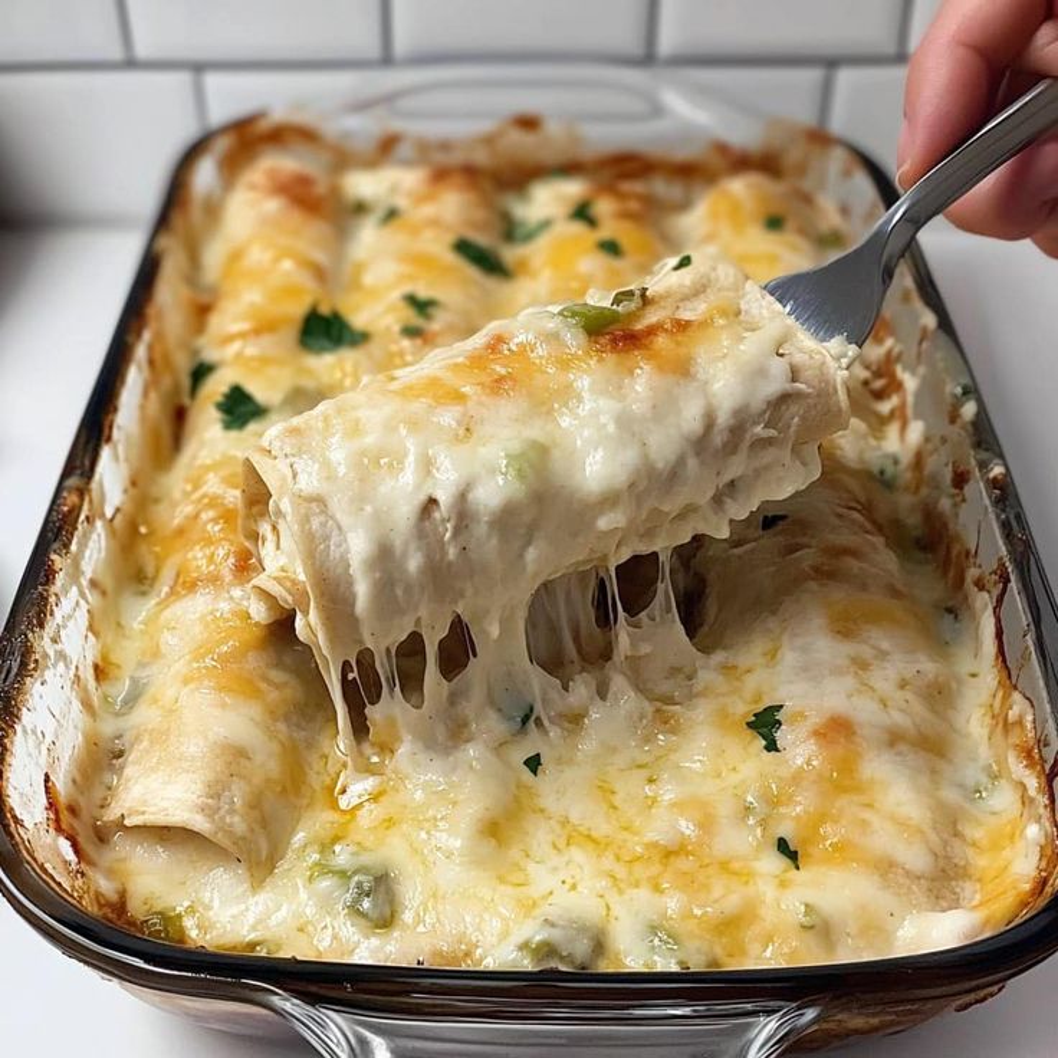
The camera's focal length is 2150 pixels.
the baking dish handle at 554,98 length estimate (inches) ... 5
breadth of the rolled tortilla at 531,472 (inches) ... 2
longest side of the rolled tortilla at 531,472 (inches) ... 5
the rolled tortilla at 531,472 or the chopped parsley garnish at 328,332 nearer camera ... rolled tortilla
viewer distance to the baking dish handle at 554,98 (inches) ... 26
